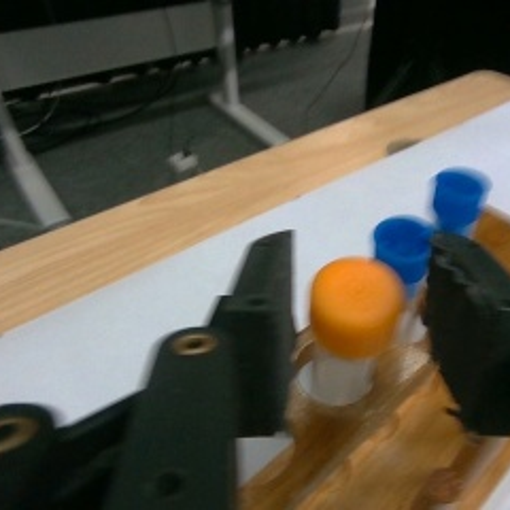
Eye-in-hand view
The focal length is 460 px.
**Question:** Suppose a light puff of air blows the orange cap at (358, 298) slightly toward the camera's left. Do the orange cap at (358, 298) and the blue cap at (460, 183) end up closer together or further apart?
A. further apart B. closer together
**Answer:** A.

**Question:** If the camera's view of one object were obstructed by the other after lining them up, which would be doing the obstructing, the orange cap at (358, 298) or the blue cap at (460, 183)?
A. the blue cap B. the orange cap
**Answer:** B.

**Question:** If the orange cap at (358, 298) were pushed sideways until it fit snugly against the blue cap at (460, 183), which way would it travel in the photo, left or right?
A. right B. left
**Answer:** A.

